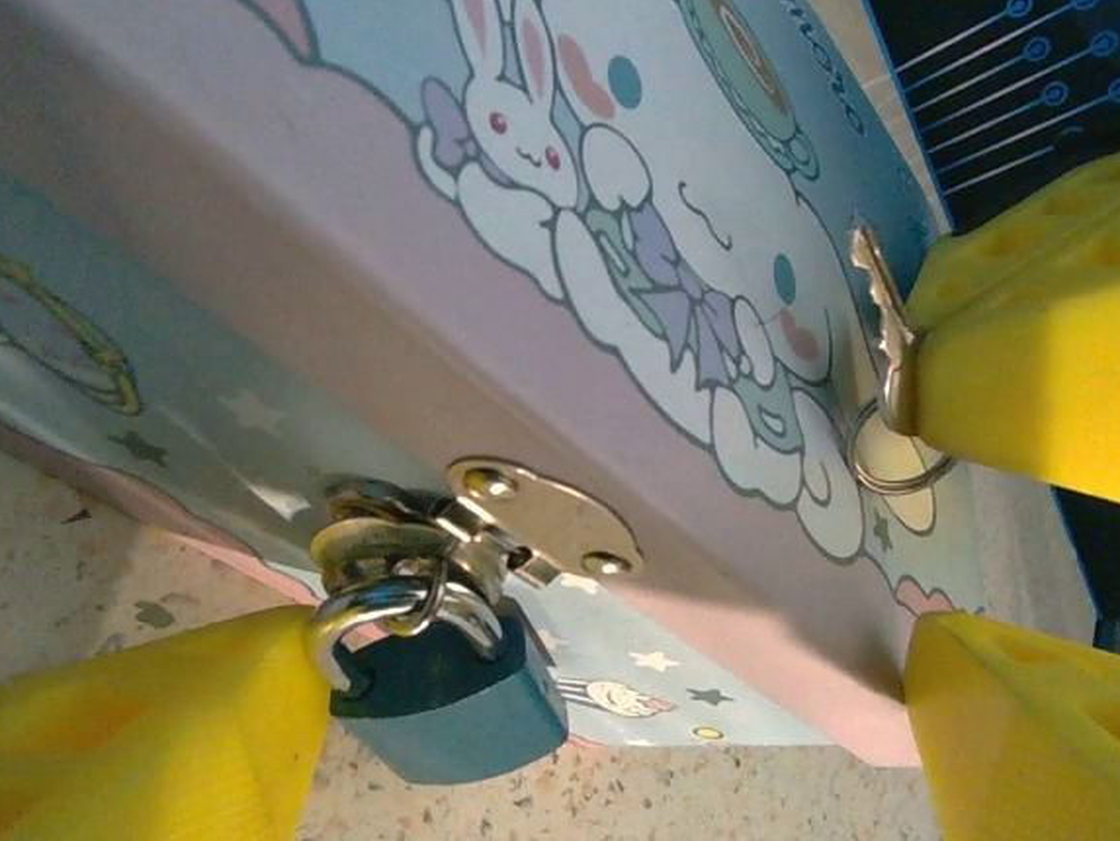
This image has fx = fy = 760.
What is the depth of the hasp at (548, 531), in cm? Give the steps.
Real span ≈ 2.0 cm
Edge pixels: (448, 481), (630, 572)
Span in pixels = sqrt((630 - 448)^2 + (572 - 481)^2) = 203 px
Depth = focal length * real span / span in pixels = 760 * 2.0 / 203 = 7.5 cm
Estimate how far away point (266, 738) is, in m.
0.078
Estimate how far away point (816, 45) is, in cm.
14.5
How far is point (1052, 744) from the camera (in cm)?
6.4
